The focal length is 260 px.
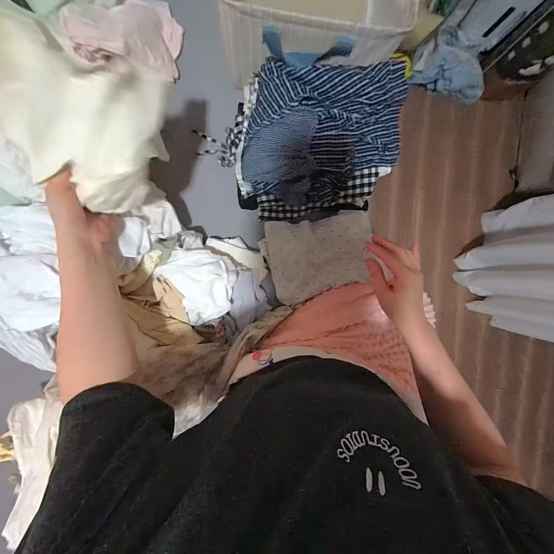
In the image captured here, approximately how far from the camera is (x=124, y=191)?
33.3 cm

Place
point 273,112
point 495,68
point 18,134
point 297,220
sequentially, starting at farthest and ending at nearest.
point 495,68 > point 297,220 > point 273,112 > point 18,134

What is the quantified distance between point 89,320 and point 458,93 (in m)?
1.466

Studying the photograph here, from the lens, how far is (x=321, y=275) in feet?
1.872

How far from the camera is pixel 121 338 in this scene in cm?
37.9

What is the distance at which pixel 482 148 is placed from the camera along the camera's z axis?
1.070 m

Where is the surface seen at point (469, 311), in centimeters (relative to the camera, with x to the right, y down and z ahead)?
(83.8, 15.2, 112.8)

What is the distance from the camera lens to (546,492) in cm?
117.2

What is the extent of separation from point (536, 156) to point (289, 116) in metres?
1.153

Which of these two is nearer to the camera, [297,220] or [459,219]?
[297,220]

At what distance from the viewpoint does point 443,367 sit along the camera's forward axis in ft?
1.234

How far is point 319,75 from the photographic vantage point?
0.422 meters

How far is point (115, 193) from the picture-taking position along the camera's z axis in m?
0.325

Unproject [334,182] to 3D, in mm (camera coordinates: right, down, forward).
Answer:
(106, -175, 480)

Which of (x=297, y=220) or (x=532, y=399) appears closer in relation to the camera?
(x=297, y=220)

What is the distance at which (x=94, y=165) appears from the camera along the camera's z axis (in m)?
0.318

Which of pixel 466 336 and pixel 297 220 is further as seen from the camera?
pixel 466 336

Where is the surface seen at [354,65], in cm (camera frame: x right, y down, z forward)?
(13.1, -36.0, 44.0)

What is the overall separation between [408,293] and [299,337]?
0.713 feet

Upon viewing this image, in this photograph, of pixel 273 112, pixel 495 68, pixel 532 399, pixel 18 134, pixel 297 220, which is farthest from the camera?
pixel 532 399

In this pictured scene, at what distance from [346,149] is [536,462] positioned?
1.618 m

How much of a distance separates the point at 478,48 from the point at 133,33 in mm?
1283

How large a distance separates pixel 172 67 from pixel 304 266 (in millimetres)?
482
